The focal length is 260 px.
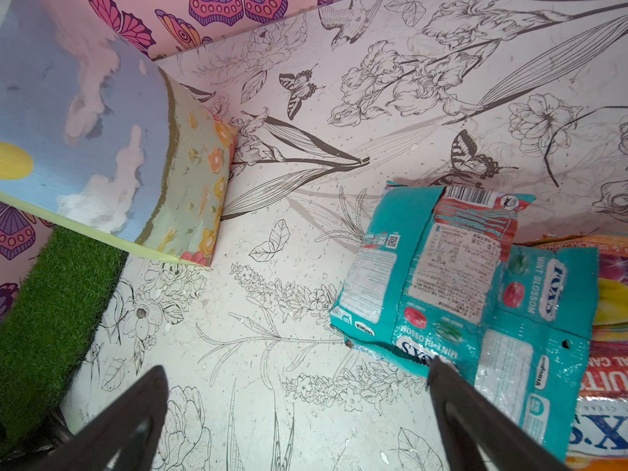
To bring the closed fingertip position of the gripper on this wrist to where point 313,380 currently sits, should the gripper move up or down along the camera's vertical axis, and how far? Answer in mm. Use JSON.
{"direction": "down", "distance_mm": 95}

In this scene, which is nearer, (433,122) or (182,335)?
(433,122)

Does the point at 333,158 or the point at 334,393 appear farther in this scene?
the point at 333,158

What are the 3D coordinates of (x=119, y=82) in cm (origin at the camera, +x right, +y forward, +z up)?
(-17.0, 21.7, 12.5)

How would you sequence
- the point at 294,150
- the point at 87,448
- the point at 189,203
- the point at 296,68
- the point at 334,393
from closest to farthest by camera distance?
the point at 87,448
the point at 334,393
the point at 189,203
the point at 294,150
the point at 296,68

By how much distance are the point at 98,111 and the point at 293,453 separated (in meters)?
0.345

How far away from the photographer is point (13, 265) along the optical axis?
1.733 feet

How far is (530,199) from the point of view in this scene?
8.14 inches

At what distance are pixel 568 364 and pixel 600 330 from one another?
0.029 metres

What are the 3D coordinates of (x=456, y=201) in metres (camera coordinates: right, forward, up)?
(0.114, 0.222, 0.026)

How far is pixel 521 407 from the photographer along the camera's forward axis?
0.193 m

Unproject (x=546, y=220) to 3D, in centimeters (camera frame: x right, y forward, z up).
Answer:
(20.6, 25.2, 1.3)

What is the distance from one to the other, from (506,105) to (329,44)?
0.870 feet

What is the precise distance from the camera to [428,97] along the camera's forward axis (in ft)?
1.067

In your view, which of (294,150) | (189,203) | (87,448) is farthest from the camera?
(294,150)

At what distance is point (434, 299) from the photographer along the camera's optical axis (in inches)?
7.87

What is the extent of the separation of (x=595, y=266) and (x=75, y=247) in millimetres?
728

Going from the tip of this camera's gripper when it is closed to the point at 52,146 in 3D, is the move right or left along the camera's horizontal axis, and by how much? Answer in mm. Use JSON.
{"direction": "left", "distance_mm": 180}

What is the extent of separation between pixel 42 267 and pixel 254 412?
0.553m

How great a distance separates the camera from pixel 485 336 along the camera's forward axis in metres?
0.206

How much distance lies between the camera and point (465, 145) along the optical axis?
0.968 feet

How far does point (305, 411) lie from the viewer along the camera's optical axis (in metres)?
0.280

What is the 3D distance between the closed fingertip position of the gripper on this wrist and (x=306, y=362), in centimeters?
21.4

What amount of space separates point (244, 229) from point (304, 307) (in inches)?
5.47

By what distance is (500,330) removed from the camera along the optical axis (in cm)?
20.3

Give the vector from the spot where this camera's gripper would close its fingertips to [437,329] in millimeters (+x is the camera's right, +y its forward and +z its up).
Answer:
(93, 98, -13)
